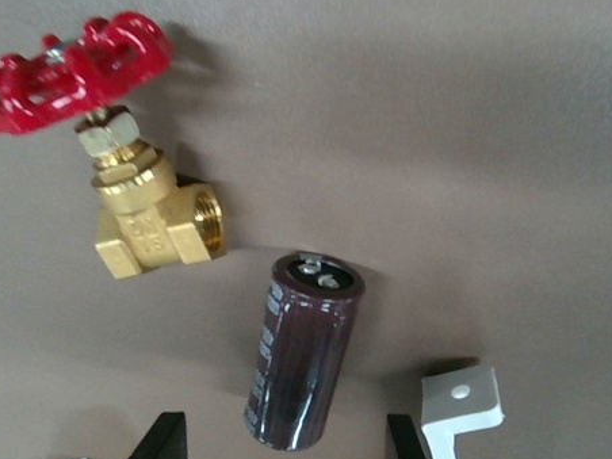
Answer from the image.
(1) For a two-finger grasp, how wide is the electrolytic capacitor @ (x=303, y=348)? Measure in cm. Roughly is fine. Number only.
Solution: 3
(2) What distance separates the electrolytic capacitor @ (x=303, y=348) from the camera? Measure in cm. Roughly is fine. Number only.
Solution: 16
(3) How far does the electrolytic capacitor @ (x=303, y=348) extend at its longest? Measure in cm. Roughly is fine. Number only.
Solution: 7
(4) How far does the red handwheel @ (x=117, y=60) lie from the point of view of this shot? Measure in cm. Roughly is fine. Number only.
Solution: 13
